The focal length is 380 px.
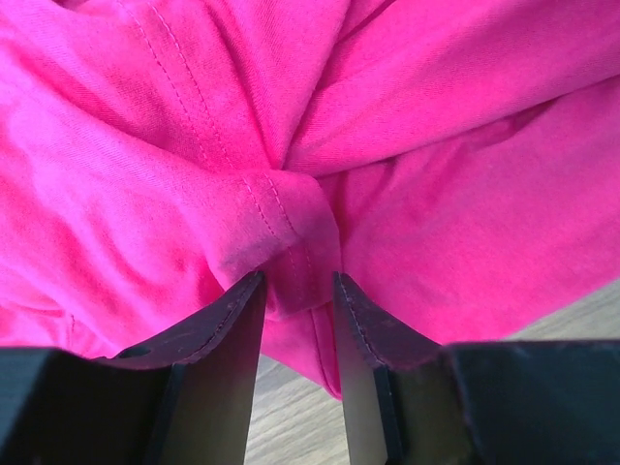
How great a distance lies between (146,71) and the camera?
0.381 ft

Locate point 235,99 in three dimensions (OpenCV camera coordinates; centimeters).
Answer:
(-2.5, -4.4, 12.1)

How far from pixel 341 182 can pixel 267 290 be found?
0.166ft

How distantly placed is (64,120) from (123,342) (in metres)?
0.095

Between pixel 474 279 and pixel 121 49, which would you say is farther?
pixel 474 279

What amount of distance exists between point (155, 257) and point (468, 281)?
0.125 metres

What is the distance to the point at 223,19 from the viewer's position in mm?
114

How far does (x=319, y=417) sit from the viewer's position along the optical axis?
0.672 ft

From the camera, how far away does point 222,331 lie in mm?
88

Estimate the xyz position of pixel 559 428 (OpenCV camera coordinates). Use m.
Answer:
(0.020, 0.015, 0.030)

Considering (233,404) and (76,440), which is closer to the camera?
(76,440)

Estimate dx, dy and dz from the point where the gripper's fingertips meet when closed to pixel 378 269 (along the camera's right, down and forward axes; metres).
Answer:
(0.033, -0.003, 0.005)

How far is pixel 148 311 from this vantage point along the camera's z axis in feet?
0.513

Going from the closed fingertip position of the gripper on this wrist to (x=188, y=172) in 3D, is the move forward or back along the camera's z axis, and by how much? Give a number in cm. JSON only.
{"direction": "back", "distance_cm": 2.5}

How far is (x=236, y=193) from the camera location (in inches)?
4.92

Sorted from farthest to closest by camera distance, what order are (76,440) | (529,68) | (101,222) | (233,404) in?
(101,222)
(529,68)
(233,404)
(76,440)

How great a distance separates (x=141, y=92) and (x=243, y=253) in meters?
0.061

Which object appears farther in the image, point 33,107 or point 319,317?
point 319,317

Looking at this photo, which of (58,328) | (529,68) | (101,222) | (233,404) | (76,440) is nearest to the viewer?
(76,440)

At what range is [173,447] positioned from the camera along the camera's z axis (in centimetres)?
6.2

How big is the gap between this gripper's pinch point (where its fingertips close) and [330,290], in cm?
1.4

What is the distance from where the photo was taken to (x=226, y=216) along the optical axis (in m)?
0.127

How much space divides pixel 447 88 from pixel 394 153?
26mm

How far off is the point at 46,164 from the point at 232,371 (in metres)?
0.103

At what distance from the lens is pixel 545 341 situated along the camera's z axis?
0.035 meters

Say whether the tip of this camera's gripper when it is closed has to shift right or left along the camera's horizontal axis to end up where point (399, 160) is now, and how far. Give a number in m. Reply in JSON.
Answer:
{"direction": "right", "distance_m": 0.038}

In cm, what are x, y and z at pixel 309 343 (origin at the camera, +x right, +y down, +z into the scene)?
(-0.1, 4.5, 16.2)
